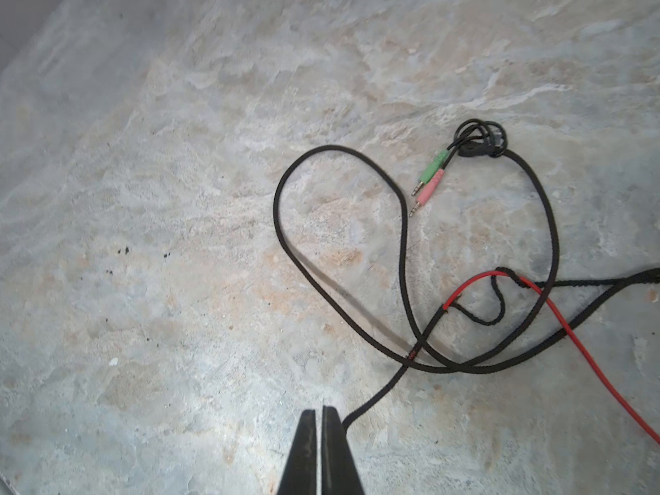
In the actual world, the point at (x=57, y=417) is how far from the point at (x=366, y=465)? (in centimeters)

About 28.1 centimeters.

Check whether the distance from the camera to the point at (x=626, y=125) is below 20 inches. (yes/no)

yes

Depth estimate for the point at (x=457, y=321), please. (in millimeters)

Maybe 223 millimeters.

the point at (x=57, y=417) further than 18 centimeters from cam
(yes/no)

yes

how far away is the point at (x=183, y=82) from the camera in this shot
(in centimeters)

33.9 centimeters or so.

